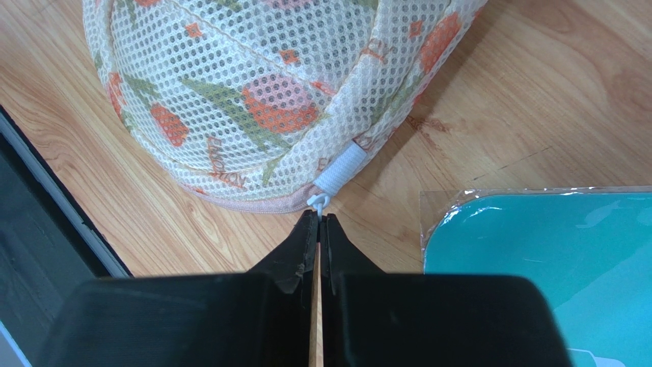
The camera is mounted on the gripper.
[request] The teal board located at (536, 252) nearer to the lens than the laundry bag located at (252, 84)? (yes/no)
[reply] no
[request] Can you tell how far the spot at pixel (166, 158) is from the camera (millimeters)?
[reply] 141 mm
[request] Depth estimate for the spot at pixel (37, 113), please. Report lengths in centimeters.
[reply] 24.1 cm
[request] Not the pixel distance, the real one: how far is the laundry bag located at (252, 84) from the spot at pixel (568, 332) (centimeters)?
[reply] 16.3 cm
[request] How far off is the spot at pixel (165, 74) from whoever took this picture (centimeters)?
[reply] 12.1 cm
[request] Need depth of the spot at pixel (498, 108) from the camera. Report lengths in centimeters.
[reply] 13.8 cm
